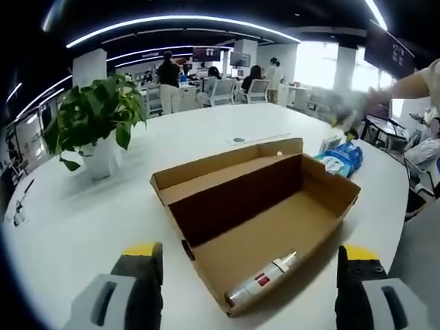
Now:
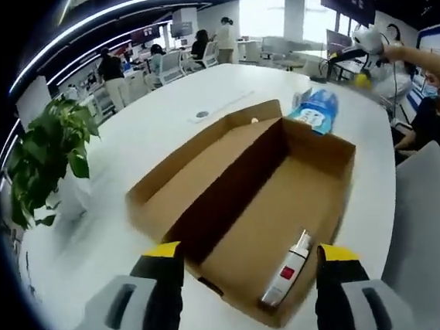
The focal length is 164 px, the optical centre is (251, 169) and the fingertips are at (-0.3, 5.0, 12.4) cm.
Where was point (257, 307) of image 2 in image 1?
[225, 300]
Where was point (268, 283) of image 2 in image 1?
[241, 282]
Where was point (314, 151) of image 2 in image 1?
[324, 189]
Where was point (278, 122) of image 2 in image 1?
[297, 157]
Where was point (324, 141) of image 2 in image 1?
[333, 181]
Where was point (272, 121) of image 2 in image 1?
[292, 155]
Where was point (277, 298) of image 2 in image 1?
[244, 298]
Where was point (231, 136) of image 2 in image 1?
[256, 161]
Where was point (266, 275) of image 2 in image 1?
[243, 278]
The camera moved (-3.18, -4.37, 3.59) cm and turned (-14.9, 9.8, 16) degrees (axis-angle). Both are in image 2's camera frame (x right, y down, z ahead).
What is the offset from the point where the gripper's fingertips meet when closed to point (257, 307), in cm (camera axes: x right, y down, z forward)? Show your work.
Same point in image 1: (225, 300)
Lens distortion: too large to triangulate
Depth by eye ~ 15.0 cm
Right of the camera ~ 0.8 cm
Down from the camera ~ 17.2 cm
Offset = (right, down, depth) - fingertips = (0.8, 17.2, 15.0) - (-0.3, 5.0, 12.4) = (1.1, 12.2, 2.6) cm
Between the fingers? no
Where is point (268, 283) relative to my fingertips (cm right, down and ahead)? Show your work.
Same point in image 1: (241, 282)
Lens distortion: significant, but it mostly cancels in the depth
Corrected for the turn = (241, 282) rotated by (14.9, -9.8, -16) degrees = (238, 231)
Disparity in y = 231 - 283 = -52 px
Pixels from centre = 231 - 169 = 62 px
Depth = (focal length * move down - pixels from centre * move ahead) / disparity = (164 * (-4.37) - 62 * 3.59) / (-52) = (-716.68 - 222.58) / (-52) = -939.26 / (-52) = 18.1 cm
Right of the camera ~ 2.4 cm
Down from the camera ~ 15.3 cm
Offset = (right, down, depth) - fingertips = (2.4, 15.3, 18.1) - (-0.3, 5.0, 12.4) = (2.7, 10.3, 5.7) cm
Between the fingers? no
